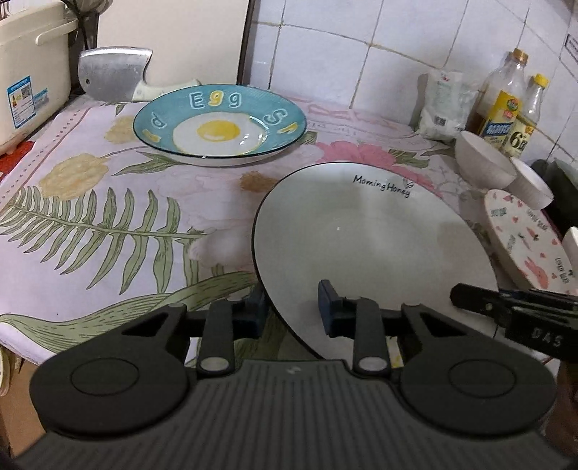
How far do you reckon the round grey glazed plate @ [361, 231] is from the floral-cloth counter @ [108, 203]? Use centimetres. 22.5 centimetres
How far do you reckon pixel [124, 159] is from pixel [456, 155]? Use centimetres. 45.8 centimetres
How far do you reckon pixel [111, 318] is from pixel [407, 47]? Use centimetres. 53.8 centimetres
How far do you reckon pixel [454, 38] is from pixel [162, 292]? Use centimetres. 56.9 centimetres
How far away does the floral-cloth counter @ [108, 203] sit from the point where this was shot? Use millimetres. 201 millimetres
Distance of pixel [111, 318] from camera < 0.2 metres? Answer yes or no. yes
